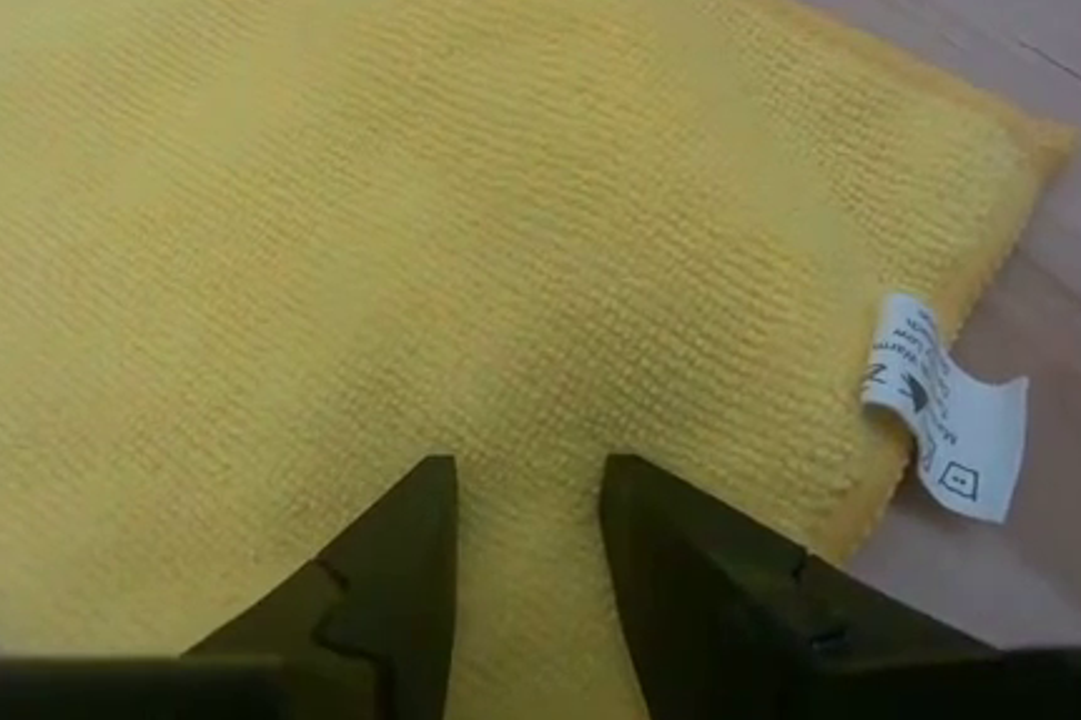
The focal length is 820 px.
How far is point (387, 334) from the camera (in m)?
0.12
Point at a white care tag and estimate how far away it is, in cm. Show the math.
Location: (949, 420)
Edges: (871, 357), (1019, 469)
Span in pixels = sqrt((1019 - 871)**2 + (469 - 357)**2) = 186 px
Physical span ~ 2.5 cm
Depth = focal length * physical span / span in pixels = 820 * 2.5 / 186 = 11.0 cm
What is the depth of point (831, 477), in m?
0.10
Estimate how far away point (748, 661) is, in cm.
6.6
